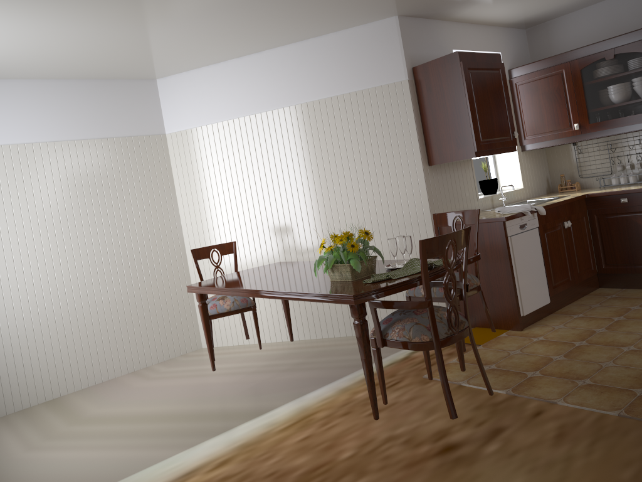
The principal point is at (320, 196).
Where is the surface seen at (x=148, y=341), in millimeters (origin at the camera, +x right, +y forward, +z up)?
(-1458, 4695, -1223)

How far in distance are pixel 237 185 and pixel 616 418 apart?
10.8ft

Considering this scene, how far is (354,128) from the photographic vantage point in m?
4.44

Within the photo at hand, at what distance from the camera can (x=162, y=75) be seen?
16.0ft

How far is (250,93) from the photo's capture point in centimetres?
471

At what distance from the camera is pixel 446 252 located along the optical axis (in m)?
2.31

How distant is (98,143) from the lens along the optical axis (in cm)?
460

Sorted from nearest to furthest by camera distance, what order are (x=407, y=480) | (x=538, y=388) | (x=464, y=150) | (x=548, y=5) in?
(x=407, y=480), (x=538, y=388), (x=464, y=150), (x=548, y=5)

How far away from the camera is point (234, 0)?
3399mm

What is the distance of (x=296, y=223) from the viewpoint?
4.64 m

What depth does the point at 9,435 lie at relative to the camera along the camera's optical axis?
11.7 feet

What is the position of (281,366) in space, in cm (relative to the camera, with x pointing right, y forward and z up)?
(-29, 405, -124)

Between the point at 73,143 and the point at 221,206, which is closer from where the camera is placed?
the point at 73,143

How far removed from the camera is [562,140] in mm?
4887

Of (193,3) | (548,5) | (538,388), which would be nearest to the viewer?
(538,388)

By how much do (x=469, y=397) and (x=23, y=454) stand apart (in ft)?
8.39

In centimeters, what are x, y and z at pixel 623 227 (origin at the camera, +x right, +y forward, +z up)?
(244, 447, -25)

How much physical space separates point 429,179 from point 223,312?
1858mm

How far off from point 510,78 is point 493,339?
2580 mm

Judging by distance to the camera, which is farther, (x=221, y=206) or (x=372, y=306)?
(x=221, y=206)

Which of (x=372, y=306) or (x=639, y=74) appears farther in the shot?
(x=639, y=74)

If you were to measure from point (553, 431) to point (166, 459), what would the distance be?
187 cm

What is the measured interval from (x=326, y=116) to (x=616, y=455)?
308 cm
